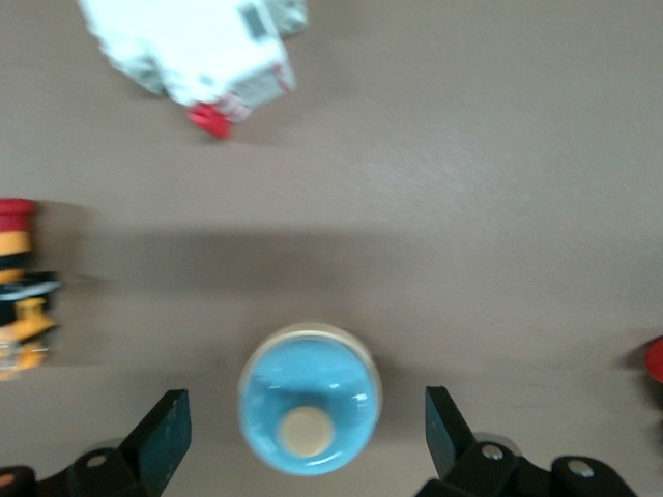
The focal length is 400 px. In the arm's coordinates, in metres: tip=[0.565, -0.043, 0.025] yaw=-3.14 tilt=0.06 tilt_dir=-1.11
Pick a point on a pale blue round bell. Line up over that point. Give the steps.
Pale blue round bell: pixel (309, 383)
Spot straight below the gripper: (307, 396)
Gap right in the image ≈ 0.001 m
Gap up in the image ≈ 0.005 m
Image right, in the arm's axes = (cos(yaw), sin(yaw)) = (cos(-3.14), sin(-3.14)) = (-1.000, -0.002)
Image up, in the arm's axes = (-sin(yaw), cos(yaw)) = (0.002, -1.000)
Move = gap right × image right + gap up × image up = 0.001 × (-1.000, -0.002) + 0.005 × (0.002, -1.000) = (-0.001, -0.005) m
Goal = tip + move = (0.565, -0.043) + (-0.001, -0.005) = (0.564, -0.048) m
Distance to move = √((-0.001)² + (-0.005)²) = 0.005 m
Lined up before the move (within 0.02 m)? 0.005 < 0.02, so yes
